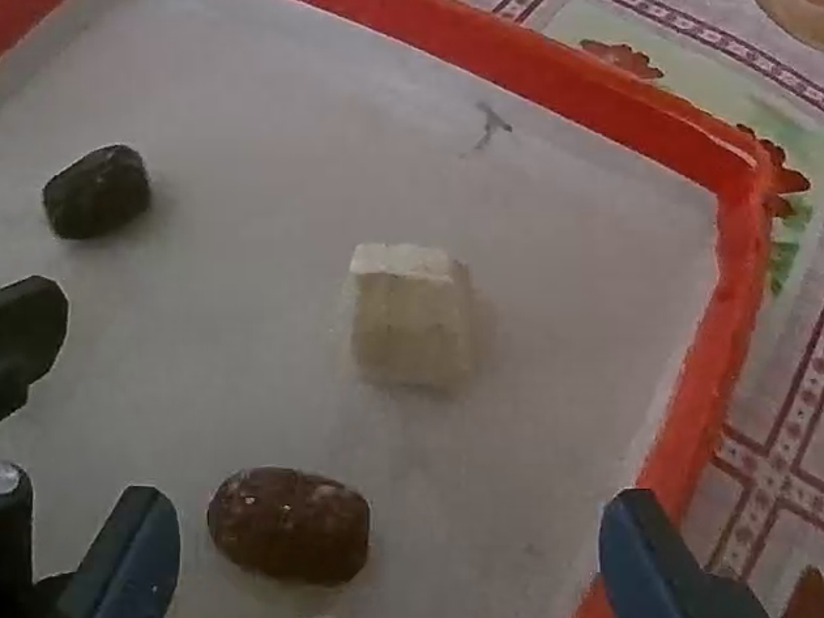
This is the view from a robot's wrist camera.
> Can you estimate how wide the pale beige cube-shaped chunk at pixel 412,298 actually is? Tell me briefly.
The pale beige cube-shaped chunk at pixel 412,298 measures 2.3 cm across.
